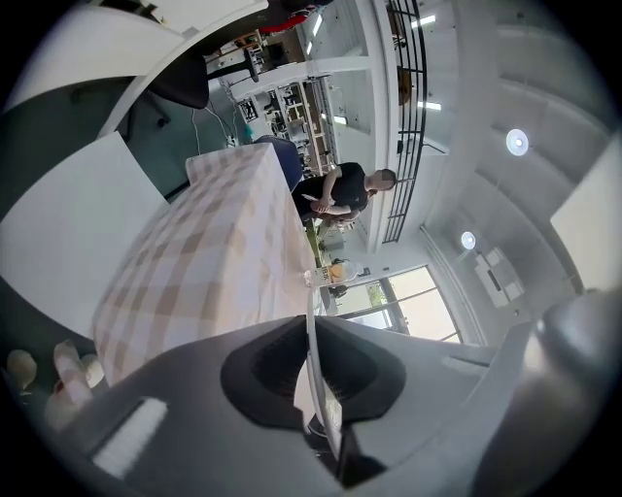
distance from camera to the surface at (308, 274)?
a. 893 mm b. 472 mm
b
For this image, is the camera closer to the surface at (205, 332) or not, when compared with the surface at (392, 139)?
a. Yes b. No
a
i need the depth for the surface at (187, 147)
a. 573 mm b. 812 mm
b
